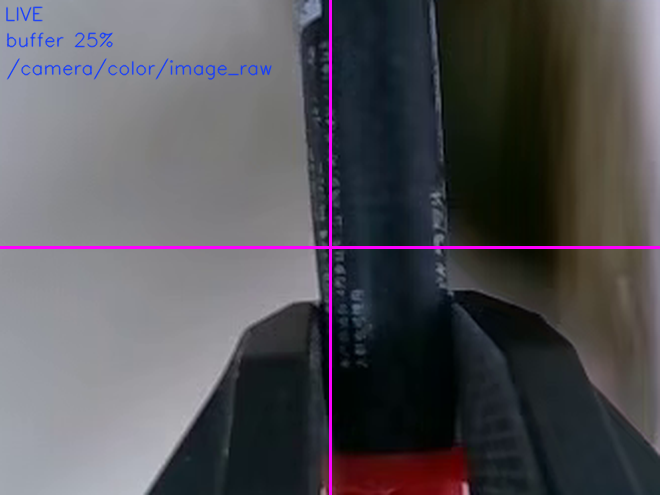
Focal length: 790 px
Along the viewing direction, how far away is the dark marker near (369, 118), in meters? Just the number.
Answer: 0.090
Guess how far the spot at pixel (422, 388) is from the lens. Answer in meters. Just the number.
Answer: 0.090
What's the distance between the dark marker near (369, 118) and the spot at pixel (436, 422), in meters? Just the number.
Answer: 0.036
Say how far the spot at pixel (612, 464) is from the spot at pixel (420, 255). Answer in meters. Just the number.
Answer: 0.035
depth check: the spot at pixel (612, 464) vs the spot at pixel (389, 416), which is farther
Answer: spot at pixel (389, 416)
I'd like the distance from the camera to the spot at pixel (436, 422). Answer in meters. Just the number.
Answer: 0.091
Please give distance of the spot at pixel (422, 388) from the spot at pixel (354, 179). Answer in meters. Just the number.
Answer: 0.025
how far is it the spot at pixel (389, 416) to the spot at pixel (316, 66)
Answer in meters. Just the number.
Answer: 0.042
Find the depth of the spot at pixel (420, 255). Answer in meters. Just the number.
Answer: 0.090
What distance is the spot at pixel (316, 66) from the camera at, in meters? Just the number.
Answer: 0.093
